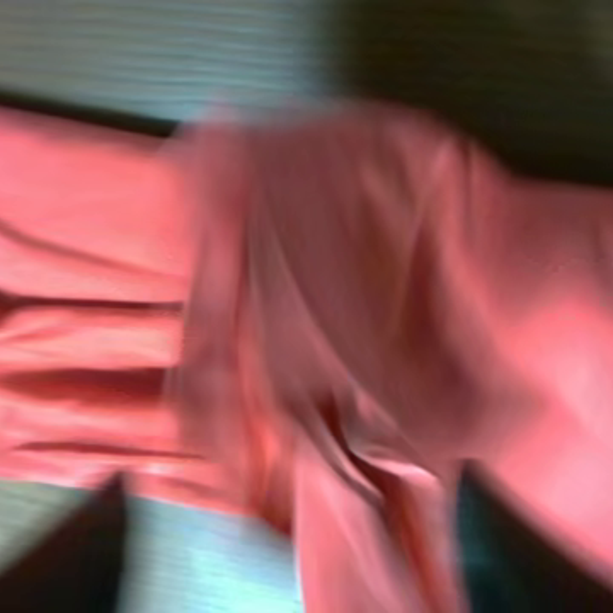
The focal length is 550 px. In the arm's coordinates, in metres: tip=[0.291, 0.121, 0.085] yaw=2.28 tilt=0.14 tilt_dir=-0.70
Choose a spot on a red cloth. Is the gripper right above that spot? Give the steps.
Red cloth: at (453, 312)
Where the gripper would land: (329, 291)
Error right in the image ≈ 0.040 m
Error up in the image ≈ -0.007 m
Image right, in the arm's axes = (cos(yaw), sin(yaw)) = (cos(2.28), sin(2.28)) = (-0.651, 0.759)
Image up, in the arm's axes = (-sin(yaw), cos(yaw)) = (-0.759, -0.651)
Move = error right × image right + error up × image up = 0.040 × (-0.651, 0.759) + (-0.007) × (-0.759, -0.651) = (-0.021, 0.035) m
New position = tip + move = (0.291, 0.121) + (-0.021, 0.035) = (0.270, 0.156) m
Length of the move = √((-0.021)² + 0.035²) = 0.041 m
Lined up (within 0.02 m)? 0.041 ≥ 0.02, so no
